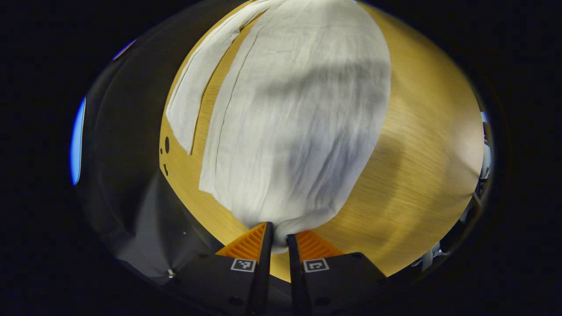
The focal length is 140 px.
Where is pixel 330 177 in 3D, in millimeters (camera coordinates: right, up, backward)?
(39, -14, -104)

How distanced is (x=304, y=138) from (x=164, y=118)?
506mm

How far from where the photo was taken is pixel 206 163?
0.648 ft

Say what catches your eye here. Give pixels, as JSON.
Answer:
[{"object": "table", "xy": [417, 166]}]

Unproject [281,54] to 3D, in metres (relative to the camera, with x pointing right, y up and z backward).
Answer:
(0.001, 0.136, -0.114)

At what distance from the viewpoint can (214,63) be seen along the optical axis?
19.0 cm

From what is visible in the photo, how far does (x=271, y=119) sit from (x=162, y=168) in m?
0.53

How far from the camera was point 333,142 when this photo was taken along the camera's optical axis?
0.10 meters

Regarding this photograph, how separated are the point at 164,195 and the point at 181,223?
0.15 meters

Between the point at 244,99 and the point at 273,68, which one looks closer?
the point at 273,68

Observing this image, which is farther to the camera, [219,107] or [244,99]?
[219,107]

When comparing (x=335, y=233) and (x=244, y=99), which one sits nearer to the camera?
(x=335, y=233)

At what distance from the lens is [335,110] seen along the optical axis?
0.10 meters

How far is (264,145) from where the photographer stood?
0.13 metres

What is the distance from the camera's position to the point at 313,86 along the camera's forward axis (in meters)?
0.10

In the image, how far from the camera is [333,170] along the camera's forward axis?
102mm

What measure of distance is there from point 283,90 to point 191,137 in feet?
0.68

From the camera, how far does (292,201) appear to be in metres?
0.12
